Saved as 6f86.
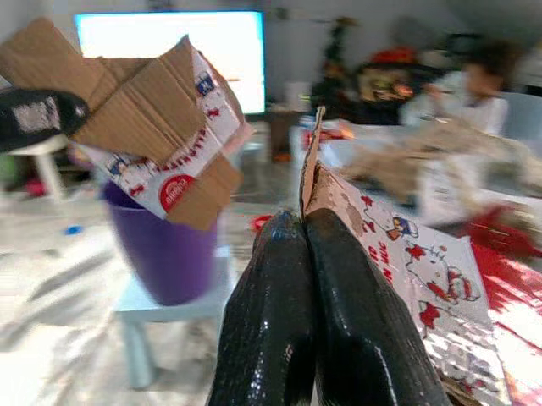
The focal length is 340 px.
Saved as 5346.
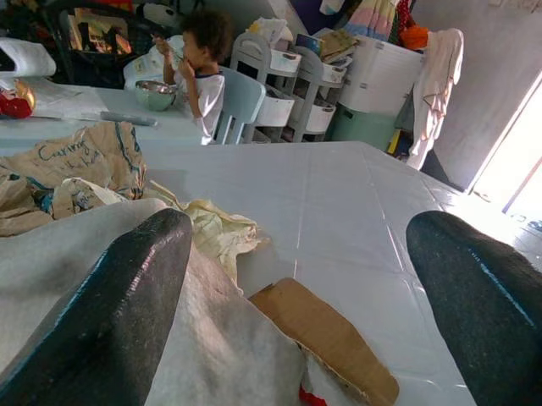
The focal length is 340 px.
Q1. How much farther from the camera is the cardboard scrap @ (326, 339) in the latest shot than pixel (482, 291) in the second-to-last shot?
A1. 6.7 centimeters

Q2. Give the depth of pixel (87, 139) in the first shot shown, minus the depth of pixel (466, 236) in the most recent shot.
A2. 20.5 centimeters

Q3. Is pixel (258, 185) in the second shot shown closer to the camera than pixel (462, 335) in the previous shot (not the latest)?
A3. No

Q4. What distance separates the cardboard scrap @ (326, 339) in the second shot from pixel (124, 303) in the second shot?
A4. Around 17.8 centimeters

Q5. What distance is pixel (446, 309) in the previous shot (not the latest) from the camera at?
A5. Around 13.3 centimeters

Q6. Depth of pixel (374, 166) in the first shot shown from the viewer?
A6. Around 41.2 centimeters

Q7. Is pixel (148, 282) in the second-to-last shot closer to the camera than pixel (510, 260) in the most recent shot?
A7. No

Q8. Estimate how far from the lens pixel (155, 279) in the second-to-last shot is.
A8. Around 83.3 centimeters

